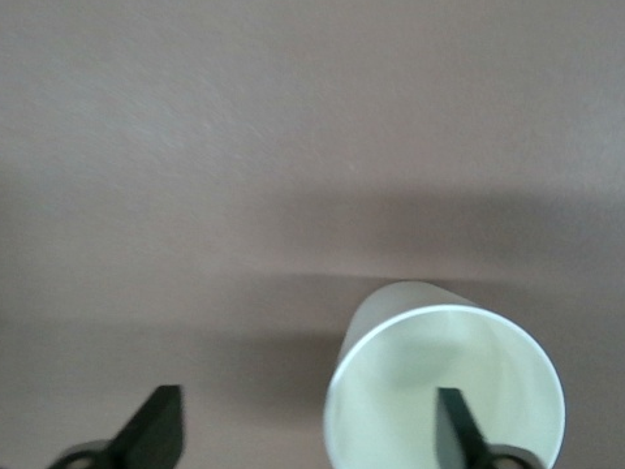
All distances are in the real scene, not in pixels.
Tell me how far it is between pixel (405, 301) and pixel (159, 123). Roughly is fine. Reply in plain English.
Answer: About 5 inches.
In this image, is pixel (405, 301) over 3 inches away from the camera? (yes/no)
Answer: Yes
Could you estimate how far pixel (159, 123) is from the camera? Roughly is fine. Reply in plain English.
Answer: Roughly 9 inches from the viewpoint.
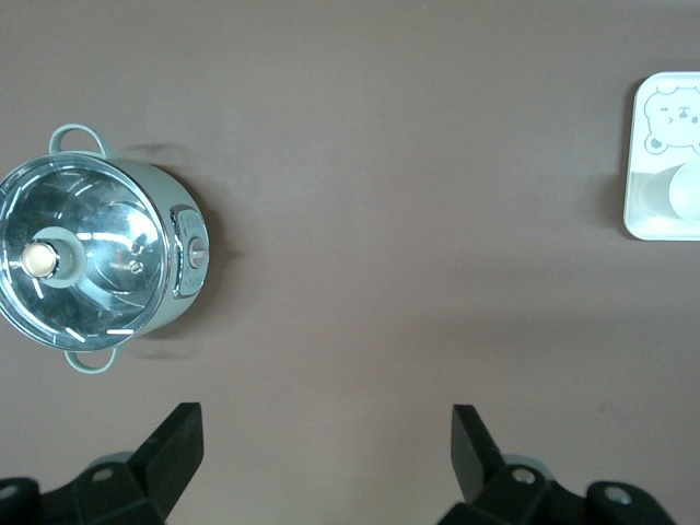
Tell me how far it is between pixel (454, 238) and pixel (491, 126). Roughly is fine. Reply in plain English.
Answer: About 6 inches.
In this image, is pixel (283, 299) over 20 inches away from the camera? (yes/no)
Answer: Yes
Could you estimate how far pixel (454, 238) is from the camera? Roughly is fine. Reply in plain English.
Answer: Roughly 24 inches from the viewpoint.
